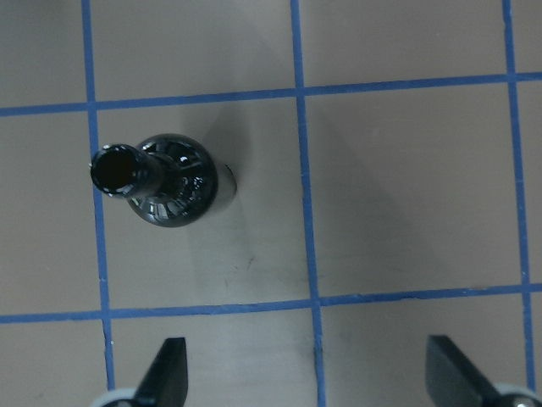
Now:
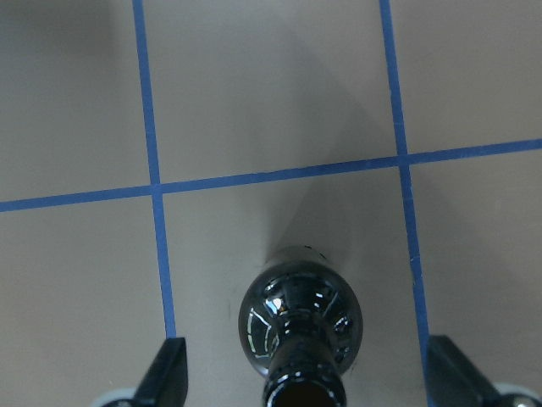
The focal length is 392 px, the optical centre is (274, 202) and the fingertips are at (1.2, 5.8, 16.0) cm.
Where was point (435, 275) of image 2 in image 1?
[321, 189]
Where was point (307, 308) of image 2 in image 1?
[172, 157]
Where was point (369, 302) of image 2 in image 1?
[265, 207]
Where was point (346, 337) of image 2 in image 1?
[198, 190]
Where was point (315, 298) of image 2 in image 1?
[180, 157]
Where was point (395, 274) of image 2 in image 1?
[288, 186]
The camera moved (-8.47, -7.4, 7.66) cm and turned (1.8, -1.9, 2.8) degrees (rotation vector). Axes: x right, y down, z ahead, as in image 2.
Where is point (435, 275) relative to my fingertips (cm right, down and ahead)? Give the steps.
Same point in image 1: (321, 189)
Lens distortion: small
With the camera's turn undone = (321, 189) rotated by (-1.8, 1.9, -2.8) degrees = (334, 199)
Shift in x = 334 - 435 = -101 px
Pixels from centre = 334 - 274 = 60 px
Depth = (focal length * move right - pixels from centre * move ahead) / shift = (392 * (-8.47) - 60 * 7.66) / (-101) = (-3320.24 - 459.6) / (-101) = -3779.84 / (-101) = 37.4 cm
Right of the camera = (x - centre x) * depth / focal length = (435 - 274) * 37.4 / 392 = 15.4 cm
Down from the camera = (y - centre y) * depth / focal length = (275 - 202) * 37.4 / 392 = 7.0 cm
From the fingertips = (right, down, depth) - fingertips = (15.4, 7.0, 37.4) - (1.2, 5.8, 16.0) = (14.2, 1.2, 21.4) cm
Would closing now pinch that exact spot? no
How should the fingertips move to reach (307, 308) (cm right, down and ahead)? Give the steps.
Same point in image 1: (172, 157)
Lens distortion: small
With the camera's turn undone = (172, 157) rotated by (-1.8, 1.9, -2.8) degrees = (184, 174)
Shift in y = 174 - 308 = -134 px
Pixels from centre = 174 - 202 = -28 px
Depth = (focal length * move down - pixels from centre * move ahead) / shift = (392 * (-7.4) - (-28) * 7.66) / (-134) = (-2900.8 - (-214.48)) / (-134) = -2686.32 / (-134) = 20.0 cm
Right of the camera = (x - centre x) * depth / focal length = (307 - 274) * 20.0 / 392 = 1.7 cm
Down from the camera = (y - centre y) * depth / focal length = (308 - 202) * 20.0 / 392 = 5.4 cm
From the fingertips = (right, down, depth) - fingertips = (1.7, 5.4, 20.0) - (1.2, 5.8, 16.0) = (0.5, -0.4, 4.0) cm
Would closing now pinch that exact spot? no
